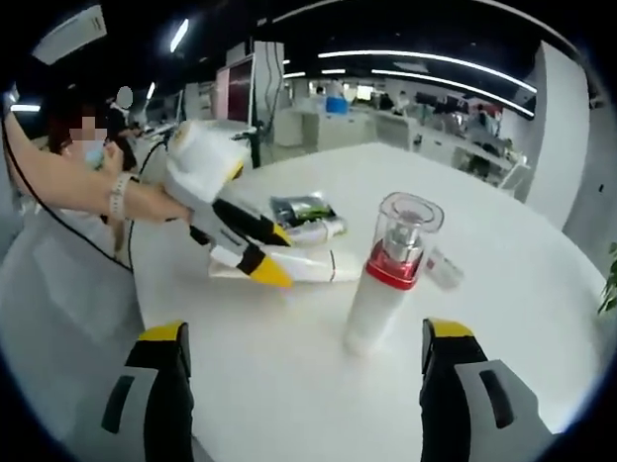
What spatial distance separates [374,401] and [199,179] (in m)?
0.267

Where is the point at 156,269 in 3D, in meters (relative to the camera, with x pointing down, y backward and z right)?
(0.064, -0.278, -0.251)

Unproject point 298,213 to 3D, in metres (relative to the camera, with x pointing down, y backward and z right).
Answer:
(-0.035, -0.414, -0.020)

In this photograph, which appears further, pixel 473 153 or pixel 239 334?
pixel 473 153

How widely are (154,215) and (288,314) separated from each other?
194 millimetres

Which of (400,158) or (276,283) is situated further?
(400,158)

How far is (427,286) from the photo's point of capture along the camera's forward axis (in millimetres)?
266

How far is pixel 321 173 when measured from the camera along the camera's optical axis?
611 millimetres

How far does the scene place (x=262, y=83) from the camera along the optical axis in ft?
11.468

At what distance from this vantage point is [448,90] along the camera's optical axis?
311.5 cm

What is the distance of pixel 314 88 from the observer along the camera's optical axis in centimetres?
429.1

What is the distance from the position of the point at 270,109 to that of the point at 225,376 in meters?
4.486

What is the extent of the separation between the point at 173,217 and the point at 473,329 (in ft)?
1.308

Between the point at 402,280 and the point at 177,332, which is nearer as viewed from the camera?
the point at 177,332

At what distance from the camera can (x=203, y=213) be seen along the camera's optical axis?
0.191 metres

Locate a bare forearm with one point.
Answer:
(81, 187)

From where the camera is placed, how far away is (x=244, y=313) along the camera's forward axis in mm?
233

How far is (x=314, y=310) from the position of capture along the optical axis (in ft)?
0.792
